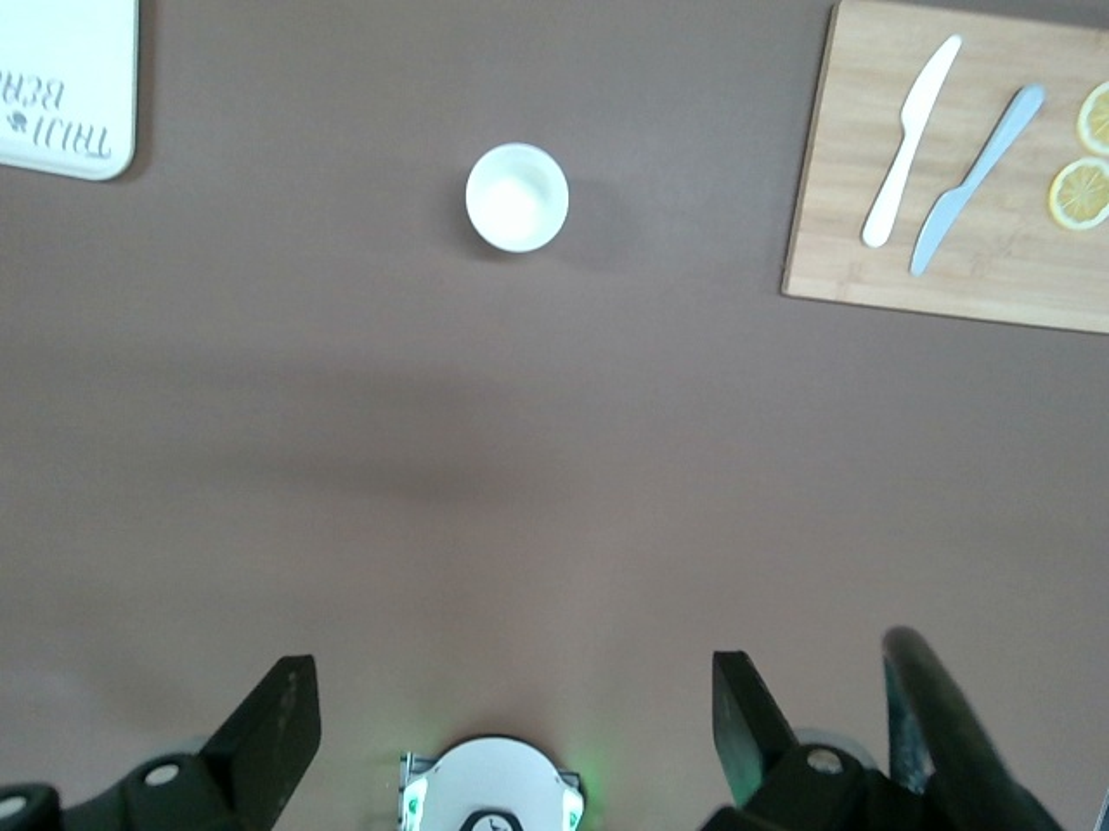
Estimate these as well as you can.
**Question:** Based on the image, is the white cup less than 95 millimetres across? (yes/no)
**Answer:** yes

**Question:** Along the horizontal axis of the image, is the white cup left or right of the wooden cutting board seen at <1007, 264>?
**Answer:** left

